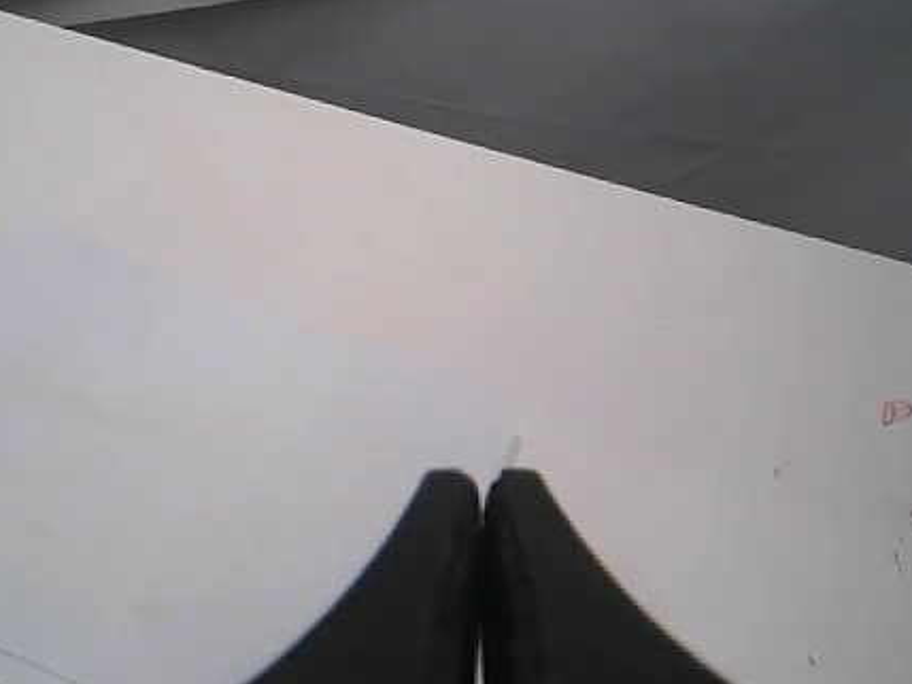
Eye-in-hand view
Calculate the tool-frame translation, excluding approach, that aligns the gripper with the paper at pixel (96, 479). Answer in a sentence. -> The sideways and vertical offset from the gripper's axis to the paper at pixel (96, 479) is 160 millimetres left and 157 millimetres down.
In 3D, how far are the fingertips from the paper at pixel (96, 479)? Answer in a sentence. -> The straight-line distance between the gripper tips and the paper at pixel (96, 479) is 380 millimetres.
